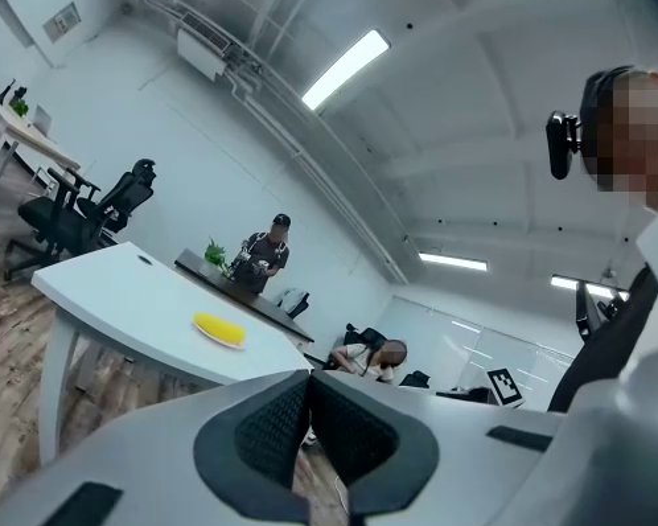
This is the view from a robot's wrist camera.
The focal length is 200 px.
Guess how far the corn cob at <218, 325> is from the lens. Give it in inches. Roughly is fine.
19 inches

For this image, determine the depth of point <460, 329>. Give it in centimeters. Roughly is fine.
354 centimeters

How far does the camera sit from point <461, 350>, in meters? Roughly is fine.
3.28 meters

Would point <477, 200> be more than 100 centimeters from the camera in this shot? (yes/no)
Yes

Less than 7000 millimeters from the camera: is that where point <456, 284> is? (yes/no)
Yes

